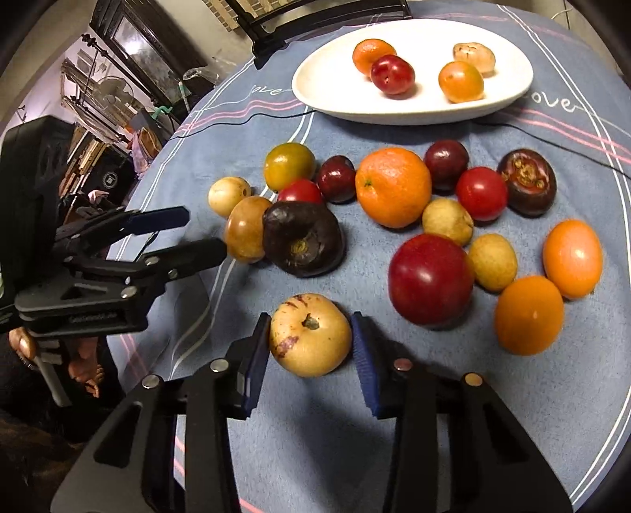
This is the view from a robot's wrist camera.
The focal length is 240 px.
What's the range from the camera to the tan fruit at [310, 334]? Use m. Approximately 0.10 meters.
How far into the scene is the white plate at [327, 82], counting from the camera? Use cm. Approximately 22 centimeters.
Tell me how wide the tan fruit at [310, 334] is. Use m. Approximately 0.04 meters.
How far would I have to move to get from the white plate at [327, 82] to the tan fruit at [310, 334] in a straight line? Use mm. Approximately 260 millimeters.
